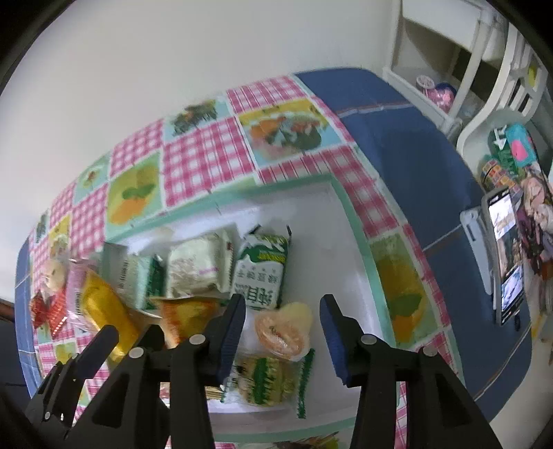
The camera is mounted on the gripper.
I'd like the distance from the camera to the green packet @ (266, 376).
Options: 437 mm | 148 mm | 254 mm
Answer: 148 mm
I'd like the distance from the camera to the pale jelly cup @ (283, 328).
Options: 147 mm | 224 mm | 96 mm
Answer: 147 mm
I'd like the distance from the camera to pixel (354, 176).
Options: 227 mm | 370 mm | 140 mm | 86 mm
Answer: 227 mm
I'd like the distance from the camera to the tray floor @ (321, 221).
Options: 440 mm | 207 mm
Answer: 207 mm
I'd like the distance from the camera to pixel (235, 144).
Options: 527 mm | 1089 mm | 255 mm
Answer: 255 mm
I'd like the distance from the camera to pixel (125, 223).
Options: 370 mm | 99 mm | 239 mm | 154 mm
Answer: 239 mm
